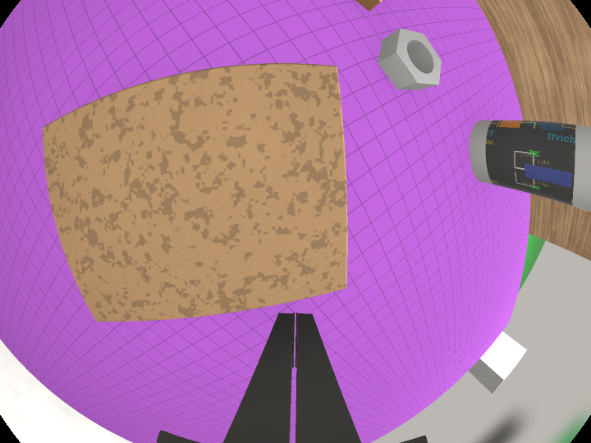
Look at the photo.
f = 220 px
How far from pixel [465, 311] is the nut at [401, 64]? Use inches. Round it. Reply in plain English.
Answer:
The vector from the nut at [401, 64] to pixel [465, 311] has a length of 10 inches.
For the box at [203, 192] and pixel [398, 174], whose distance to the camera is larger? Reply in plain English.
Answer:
Between the box at [203, 192] and pixel [398, 174], the object deeper in the scene is pixel [398, 174].
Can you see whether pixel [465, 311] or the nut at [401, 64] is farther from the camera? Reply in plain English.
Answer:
Between the nut at [401, 64] and pixel [465, 311], the one that lies farther from the camera is pixel [465, 311].
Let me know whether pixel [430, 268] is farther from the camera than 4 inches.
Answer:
Yes.
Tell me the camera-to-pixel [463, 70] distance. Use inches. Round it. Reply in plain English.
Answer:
In camera coordinates, pixel [463, 70] has a depth of 4 inches.
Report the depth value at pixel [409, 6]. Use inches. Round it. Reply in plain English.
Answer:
Pixel [409, 6] lies at roughly 3 inches from the camera.
